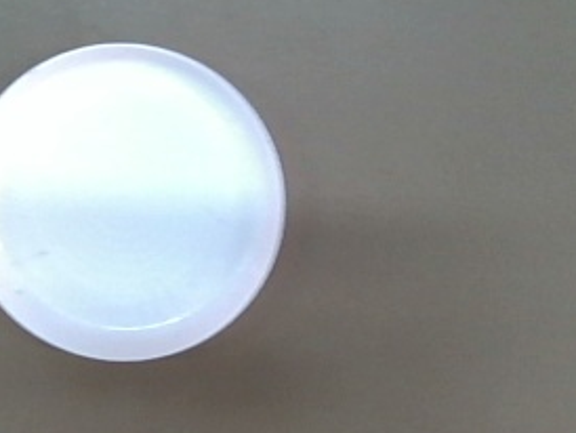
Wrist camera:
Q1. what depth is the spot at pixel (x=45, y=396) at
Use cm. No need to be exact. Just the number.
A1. 49

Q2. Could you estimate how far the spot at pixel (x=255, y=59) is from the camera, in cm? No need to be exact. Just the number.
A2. 47

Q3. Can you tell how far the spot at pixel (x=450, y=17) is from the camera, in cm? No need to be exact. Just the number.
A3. 48

